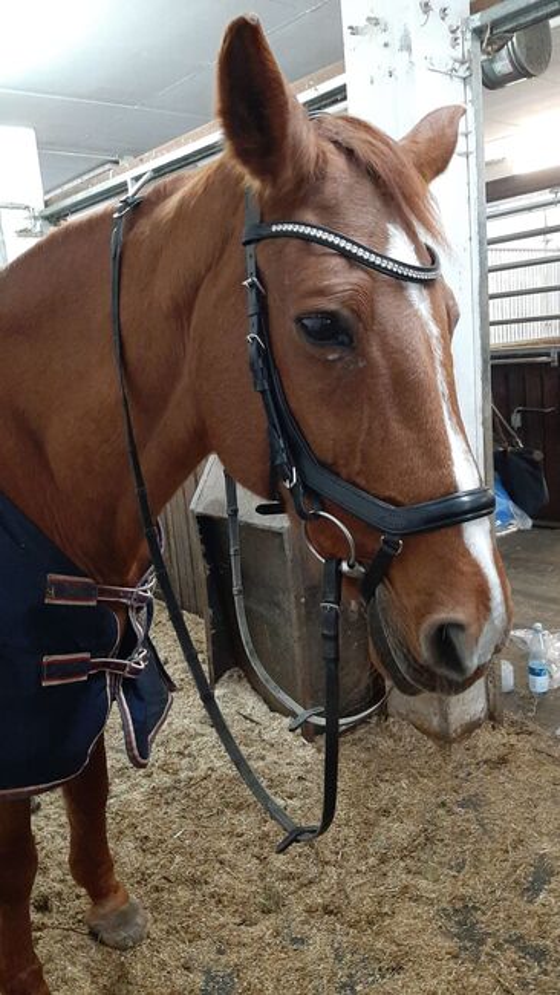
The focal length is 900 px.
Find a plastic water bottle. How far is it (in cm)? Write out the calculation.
Position in the image: (537, 662)
Endpoints: (536, 622), (539, 694)
Size in pixels = √((539 - 536)² + (694 - 622)²) = 72 px
Actual size ≈ 23.0 cm
Depth = focal length · actual size / size in pixels = 900 · 23.0 / 72 = 287.5 cm
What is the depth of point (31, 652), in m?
1.605
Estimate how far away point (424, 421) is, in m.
1.345
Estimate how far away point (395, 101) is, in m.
2.410
